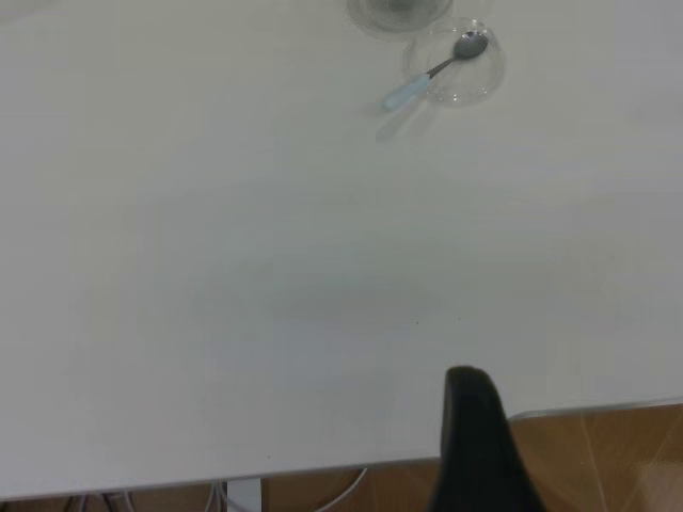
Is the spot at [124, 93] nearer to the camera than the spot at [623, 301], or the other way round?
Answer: The spot at [623, 301] is closest.
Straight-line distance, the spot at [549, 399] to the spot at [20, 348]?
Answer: I get 38.7 cm.
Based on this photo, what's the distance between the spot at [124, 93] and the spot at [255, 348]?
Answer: I get 27.3 cm.
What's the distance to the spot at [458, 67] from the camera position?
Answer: Around 58.8 cm.
